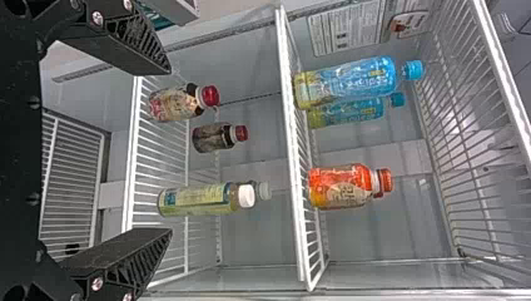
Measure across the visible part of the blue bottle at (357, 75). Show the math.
True span ≈ 6.1 cm
Endpoints: (355, 61), (361, 99)
Span in pixels = √((361 − 355)² + (99 − 61)²) = 38 px
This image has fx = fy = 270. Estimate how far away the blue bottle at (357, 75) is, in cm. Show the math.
Distance from the camera = focal length × true span / span in pixels = 270 × 6.1 / 38 = 43.3 cm
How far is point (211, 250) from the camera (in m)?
0.734
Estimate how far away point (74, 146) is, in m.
0.845
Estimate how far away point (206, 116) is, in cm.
78.4
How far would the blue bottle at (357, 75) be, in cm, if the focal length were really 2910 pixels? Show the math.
Distance from the camera = focal length × true span / span in pixels = 2910 × 6.1 / 38 = 467.1 cm
